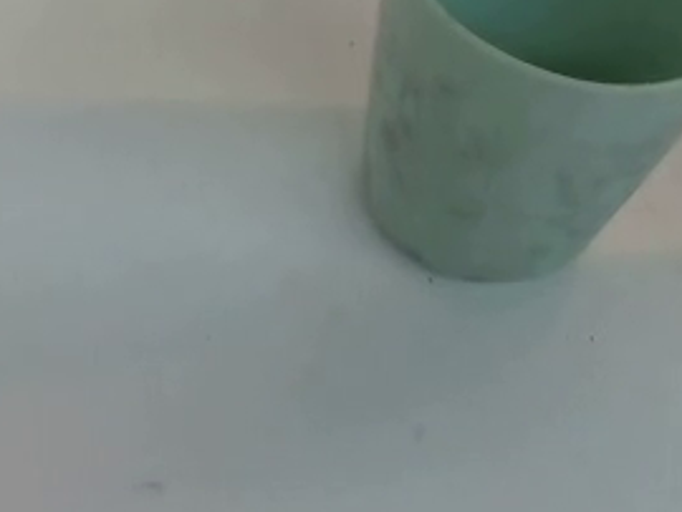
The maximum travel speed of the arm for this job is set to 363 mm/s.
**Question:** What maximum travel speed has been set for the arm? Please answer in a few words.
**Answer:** 363 mm/s

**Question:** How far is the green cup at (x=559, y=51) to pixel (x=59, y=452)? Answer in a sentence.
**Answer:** Pixel (x=59, y=452) lies at a distance from the green cup at (x=559, y=51) of about 15.8 cm.

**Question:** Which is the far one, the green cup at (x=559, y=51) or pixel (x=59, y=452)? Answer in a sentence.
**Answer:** When the green cup at (x=559, y=51) and pixel (x=59, y=452) are compared by camera distance, the farther is the green cup at (x=559, y=51).

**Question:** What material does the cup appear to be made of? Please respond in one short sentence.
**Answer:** The cup appears to be made of plastic.

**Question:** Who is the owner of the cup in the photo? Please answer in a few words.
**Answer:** The photo cannot show that.

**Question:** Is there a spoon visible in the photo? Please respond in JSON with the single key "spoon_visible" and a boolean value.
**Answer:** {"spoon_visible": false}

